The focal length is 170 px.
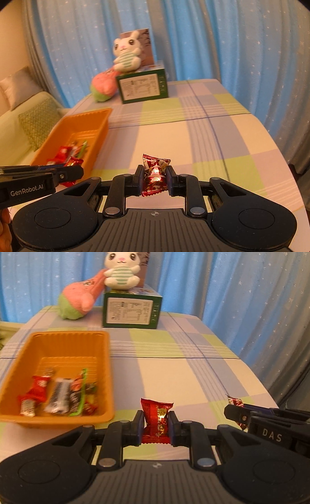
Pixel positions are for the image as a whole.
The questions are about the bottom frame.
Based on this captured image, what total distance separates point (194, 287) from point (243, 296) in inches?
11.45

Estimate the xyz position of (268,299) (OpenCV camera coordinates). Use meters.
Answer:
(0.692, -0.474, 0.774)

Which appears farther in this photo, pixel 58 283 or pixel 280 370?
pixel 280 370

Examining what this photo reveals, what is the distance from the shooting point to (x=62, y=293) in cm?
51.4

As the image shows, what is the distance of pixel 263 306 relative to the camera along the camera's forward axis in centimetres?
81.3

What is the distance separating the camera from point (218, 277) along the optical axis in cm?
73.8

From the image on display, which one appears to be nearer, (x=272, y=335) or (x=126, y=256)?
(x=126, y=256)

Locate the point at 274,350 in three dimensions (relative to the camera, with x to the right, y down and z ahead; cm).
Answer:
(84.8, -19.3, 96.4)

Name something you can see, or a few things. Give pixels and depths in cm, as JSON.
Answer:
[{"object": "red snack packet", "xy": [156, 419], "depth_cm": 14.3}, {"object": "checked tablecloth", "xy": [184, 371], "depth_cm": 45.5}, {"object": "white plush rabbit", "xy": [121, 268], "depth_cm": 46.9}, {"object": "pink plush", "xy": [80, 297], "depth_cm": 51.0}, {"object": "orange tray", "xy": [107, 365], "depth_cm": 31.1}, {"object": "green box", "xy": [131, 311], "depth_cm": 54.3}]

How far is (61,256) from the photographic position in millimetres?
638

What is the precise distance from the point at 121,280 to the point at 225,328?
695 millimetres

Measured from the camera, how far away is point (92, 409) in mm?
288

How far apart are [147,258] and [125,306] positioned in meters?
0.24

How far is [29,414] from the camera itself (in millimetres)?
227

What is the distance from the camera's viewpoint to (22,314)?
906mm

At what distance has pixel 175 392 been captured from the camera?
38.6cm

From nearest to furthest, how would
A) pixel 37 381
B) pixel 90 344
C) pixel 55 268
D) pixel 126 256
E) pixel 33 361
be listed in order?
pixel 37 381 < pixel 33 361 < pixel 90 344 < pixel 126 256 < pixel 55 268

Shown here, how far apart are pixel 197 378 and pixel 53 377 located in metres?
0.36
